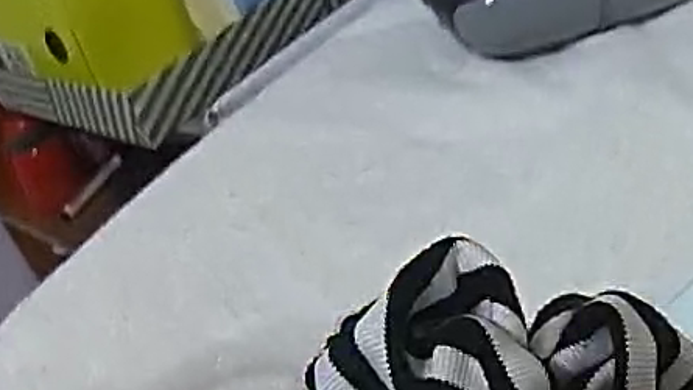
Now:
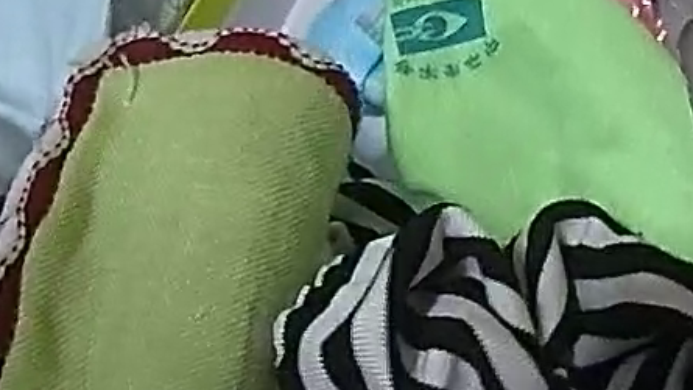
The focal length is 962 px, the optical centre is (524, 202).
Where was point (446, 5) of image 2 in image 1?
out of view
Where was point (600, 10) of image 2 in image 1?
out of view
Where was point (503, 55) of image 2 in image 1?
out of view
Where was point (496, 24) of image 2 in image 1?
out of view
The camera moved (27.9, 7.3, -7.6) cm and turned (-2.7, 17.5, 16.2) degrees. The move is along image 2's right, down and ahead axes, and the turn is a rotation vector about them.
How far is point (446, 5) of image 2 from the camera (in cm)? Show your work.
In image 1: out of view, so can't triangulate
Depth ≈ 18.3 cm
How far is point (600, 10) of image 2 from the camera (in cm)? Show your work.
In image 1: out of view, so can't triangulate
Depth ≈ 17.8 cm
